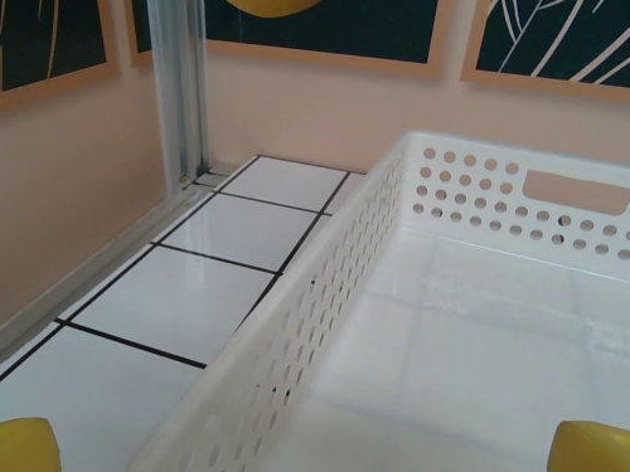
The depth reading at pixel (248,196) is 450 mm.
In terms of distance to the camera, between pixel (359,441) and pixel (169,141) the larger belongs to pixel (169,141).
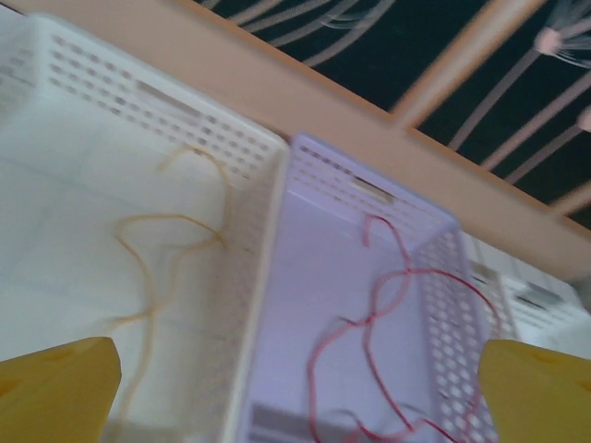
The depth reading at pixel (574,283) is 769 mm.
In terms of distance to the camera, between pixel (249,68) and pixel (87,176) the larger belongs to pixel (249,68).
